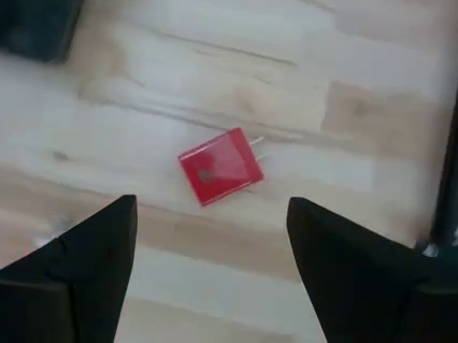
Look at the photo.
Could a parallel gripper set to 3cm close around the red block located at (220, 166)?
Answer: No
